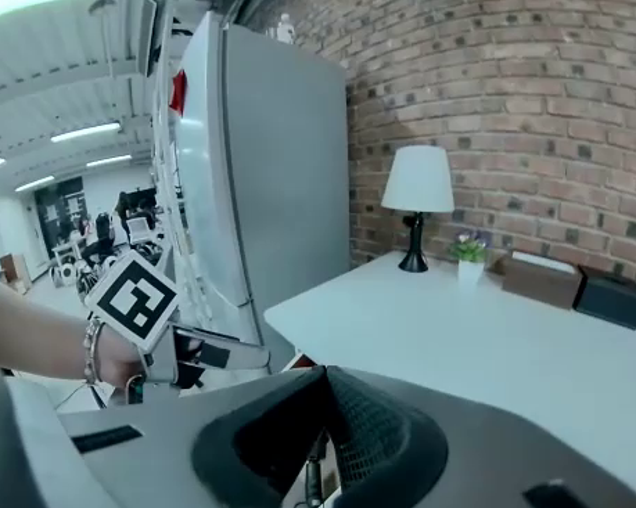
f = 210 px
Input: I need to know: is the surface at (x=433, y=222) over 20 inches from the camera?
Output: Yes.
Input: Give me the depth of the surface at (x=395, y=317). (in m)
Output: ~0.397 metres.
